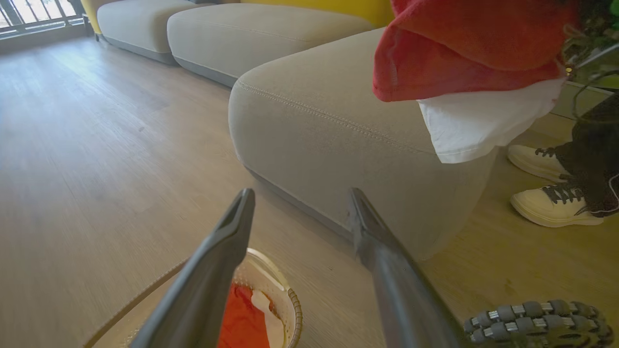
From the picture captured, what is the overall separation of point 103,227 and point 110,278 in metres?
0.178

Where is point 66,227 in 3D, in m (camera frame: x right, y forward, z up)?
(-0.679, 0.636, -0.173)

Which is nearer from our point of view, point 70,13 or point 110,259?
point 110,259

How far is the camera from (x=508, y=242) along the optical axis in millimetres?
619

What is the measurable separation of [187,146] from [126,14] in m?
1.412

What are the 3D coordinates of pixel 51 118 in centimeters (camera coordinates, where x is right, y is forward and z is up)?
(-125.1, 110.0, 23.8)

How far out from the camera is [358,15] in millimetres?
1179

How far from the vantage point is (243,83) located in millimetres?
548

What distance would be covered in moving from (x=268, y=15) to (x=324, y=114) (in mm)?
937

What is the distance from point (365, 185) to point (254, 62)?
87.8cm

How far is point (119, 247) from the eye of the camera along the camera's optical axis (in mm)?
594

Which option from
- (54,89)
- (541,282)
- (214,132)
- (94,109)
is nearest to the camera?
(541,282)

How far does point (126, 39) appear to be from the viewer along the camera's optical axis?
5.671 feet

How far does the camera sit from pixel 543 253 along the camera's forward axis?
0.595 m

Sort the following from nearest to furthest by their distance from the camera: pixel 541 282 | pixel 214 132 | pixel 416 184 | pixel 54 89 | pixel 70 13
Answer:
1. pixel 416 184
2. pixel 541 282
3. pixel 214 132
4. pixel 54 89
5. pixel 70 13

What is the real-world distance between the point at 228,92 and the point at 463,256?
50.59 inches

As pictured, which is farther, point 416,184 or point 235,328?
point 235,328

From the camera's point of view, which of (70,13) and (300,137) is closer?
(300,137)

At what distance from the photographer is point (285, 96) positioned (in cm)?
48.3

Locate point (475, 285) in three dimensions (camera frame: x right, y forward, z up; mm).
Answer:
(386, 533, -276)

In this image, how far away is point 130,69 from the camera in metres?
1.598

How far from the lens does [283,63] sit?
1.881ft

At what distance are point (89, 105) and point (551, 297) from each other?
1.930m
